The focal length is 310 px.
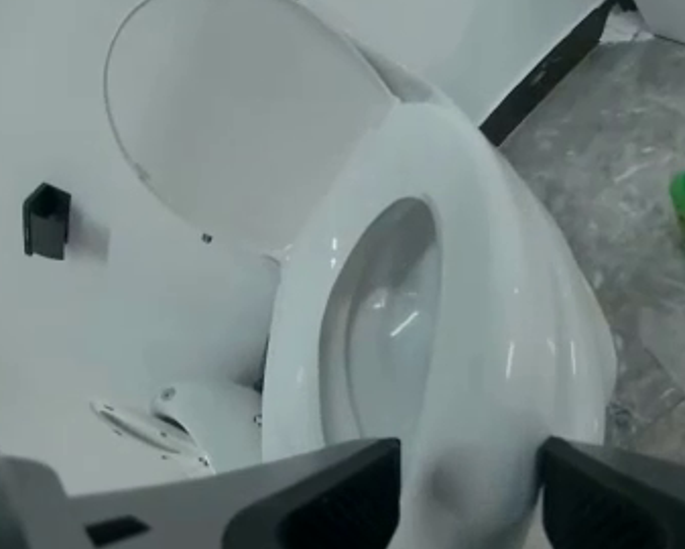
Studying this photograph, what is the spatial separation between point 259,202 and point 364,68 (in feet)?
0.82

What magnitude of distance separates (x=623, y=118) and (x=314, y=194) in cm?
69.1

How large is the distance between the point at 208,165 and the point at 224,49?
16.6 cm

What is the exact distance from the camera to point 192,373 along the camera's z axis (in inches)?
54.11

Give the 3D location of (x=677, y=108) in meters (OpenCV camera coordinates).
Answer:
(0.643, -0.378, 0.336)

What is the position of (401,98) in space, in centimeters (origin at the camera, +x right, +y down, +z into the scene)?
(6.5, -23.7, 38.4)

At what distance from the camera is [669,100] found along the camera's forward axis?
1.164 feet

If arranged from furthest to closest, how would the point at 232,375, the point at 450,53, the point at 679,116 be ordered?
1. the point at 232,375
2. the point at 450,53
3. the point at 679,116

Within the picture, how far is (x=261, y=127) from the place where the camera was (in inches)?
17.36

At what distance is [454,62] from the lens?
2.201ft

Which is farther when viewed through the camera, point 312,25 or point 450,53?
point 450,53

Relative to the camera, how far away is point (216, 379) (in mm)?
1117

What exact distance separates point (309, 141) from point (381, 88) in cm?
12.3

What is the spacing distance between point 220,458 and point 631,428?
40.48 inches

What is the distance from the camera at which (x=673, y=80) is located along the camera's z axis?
13.75 inches

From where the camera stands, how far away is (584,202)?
0.50 m

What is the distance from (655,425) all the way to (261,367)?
140.3 centimetres

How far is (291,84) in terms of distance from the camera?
1.317 feet

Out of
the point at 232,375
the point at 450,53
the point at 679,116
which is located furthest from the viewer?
the point at 232,375

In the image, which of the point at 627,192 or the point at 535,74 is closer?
the point at 627,192

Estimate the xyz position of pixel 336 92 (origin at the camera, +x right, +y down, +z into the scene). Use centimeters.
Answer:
(-2.1, -24.1, 39.6)

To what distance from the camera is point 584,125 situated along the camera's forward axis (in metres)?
0.55

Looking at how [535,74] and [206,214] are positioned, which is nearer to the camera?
[206,214]
